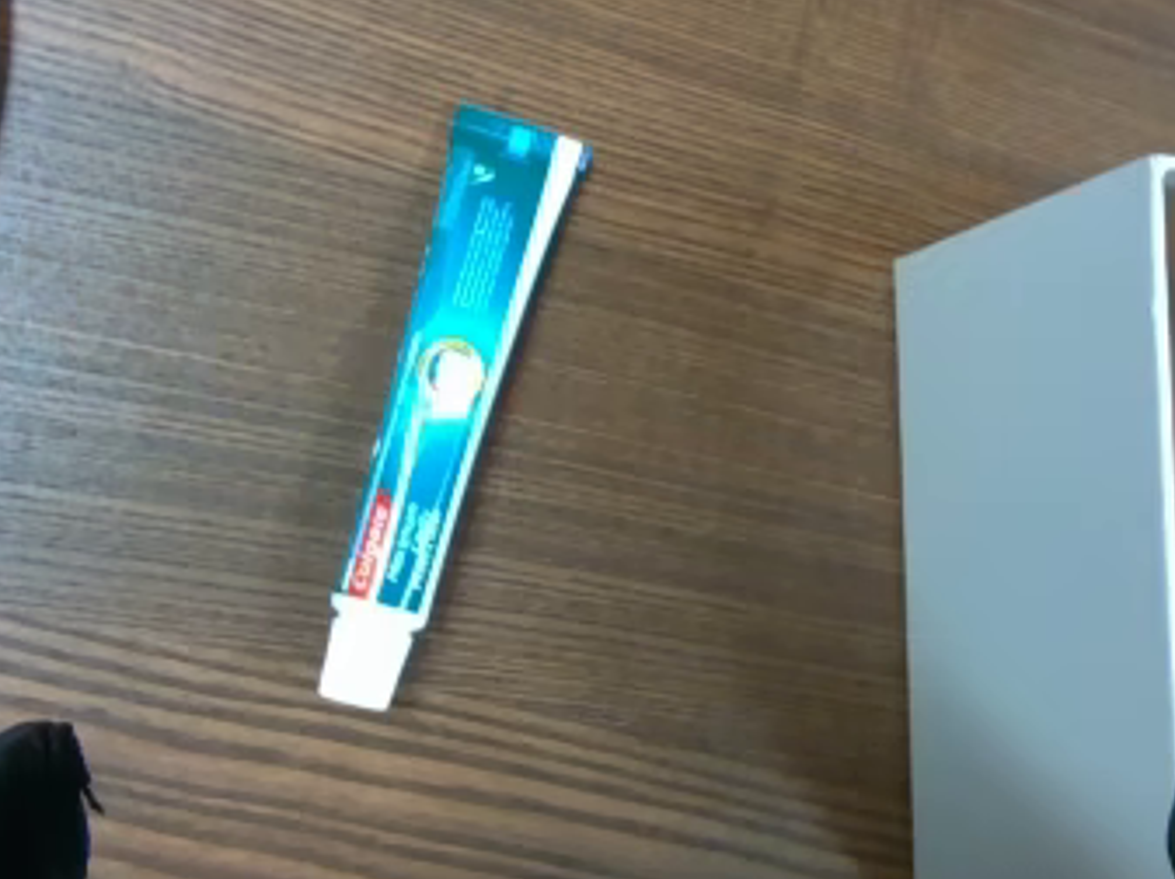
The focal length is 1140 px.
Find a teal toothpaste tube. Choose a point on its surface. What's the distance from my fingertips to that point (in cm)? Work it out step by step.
Where the fingertips would meet: at (626, 780), depth ≈ 9.5 cm
Teal toothpaste tube: at (514, 162), depth ≈ 27.8 cm
Forward = object depth - fingertip depth = 27.8 - 9.5 = 18.3 cm
Right of the fingertips ≈ -2.9 cm
Down from the fingertips ≈ -8.7 cm
Total distance = √(forward² + right² + down²) = √(18.3² + (-2.9)² + (-8.7)²) = 20.5 cm
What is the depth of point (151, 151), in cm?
26.2
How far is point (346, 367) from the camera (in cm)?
26.9
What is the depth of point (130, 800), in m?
0.246
